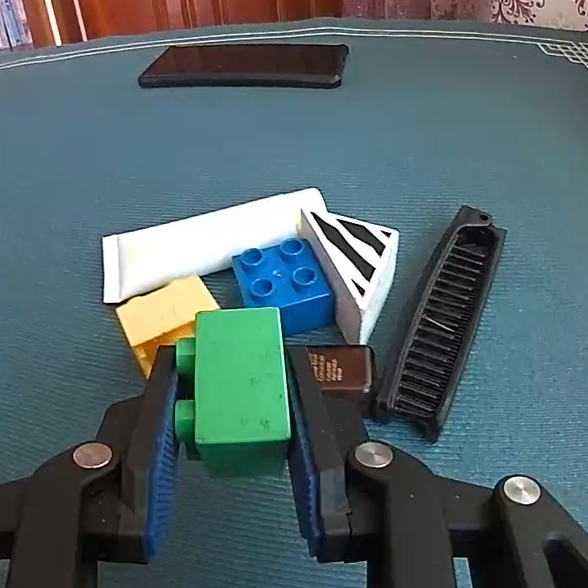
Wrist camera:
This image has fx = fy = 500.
Operator: If you guide a person facing the camera toward the yellow brick @ column 155, row 319 by clock directions, with 12 straight ahead, is it closer to 3 o'clock or 9 o'clock?
Robot: 3 o'clock
Operator: If a scanner read the photo column by column starting from the right, which would it reach first: the white tube @ column 151, row 257 or the black folding comb @ column 456, row 282?
Robot: the black folding comb
Operator: With x increasing toward the image's left edge, which of the black folding comb @ column 456, row 282 or the green brick @ column 241, row 380 has the larger x?
Robot: the green brick
Operator: Where should a highlight box go to cover the white tube @ column 151, row 257, right or left?
Robot: left
Operator: If the yellow brick @ column 155, row 319 were shoved straight away from the blue brick @ column 281, row 275, which way would it slide in the camera's view, right or left?
Robot: left
